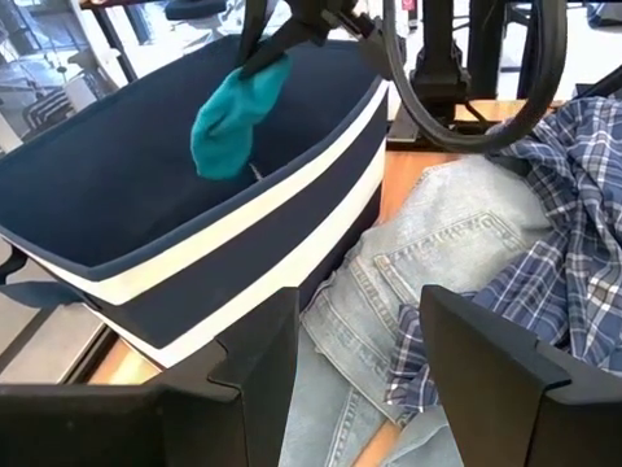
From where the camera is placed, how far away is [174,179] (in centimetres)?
57.3

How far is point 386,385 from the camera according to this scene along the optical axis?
419mm

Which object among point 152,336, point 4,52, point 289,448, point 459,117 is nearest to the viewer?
point 152,336

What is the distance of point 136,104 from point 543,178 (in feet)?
1.635

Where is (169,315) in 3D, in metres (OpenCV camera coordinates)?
(-0.111, 0.064, 0.327)

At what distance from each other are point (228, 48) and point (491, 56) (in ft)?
2.305

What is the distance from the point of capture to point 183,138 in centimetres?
57.3

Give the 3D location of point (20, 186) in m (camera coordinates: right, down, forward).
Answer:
(-0.297, -0.048, 0.425)

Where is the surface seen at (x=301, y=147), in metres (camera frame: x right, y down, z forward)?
(-0.014, -0.126, 0.615)

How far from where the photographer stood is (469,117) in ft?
2.630

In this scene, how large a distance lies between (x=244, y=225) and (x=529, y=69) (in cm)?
152.7

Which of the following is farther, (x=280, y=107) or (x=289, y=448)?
(x=280, y=107)

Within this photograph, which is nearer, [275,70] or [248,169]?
[275,70]

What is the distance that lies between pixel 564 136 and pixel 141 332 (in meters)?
0.566

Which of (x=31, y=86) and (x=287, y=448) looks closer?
(x=287, y=448)

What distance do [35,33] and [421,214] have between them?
55.81 inches

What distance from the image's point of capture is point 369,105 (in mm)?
415

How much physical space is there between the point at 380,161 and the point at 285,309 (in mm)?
470

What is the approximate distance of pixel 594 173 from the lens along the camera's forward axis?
1.446 ft

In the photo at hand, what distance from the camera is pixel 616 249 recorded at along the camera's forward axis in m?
0.383

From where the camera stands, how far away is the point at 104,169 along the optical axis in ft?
1.632

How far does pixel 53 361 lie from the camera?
1.757 metres

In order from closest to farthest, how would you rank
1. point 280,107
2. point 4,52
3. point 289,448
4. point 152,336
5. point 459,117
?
point 152,336 → point 289,448 → point 280,107 → point 459,117 → point 4,52
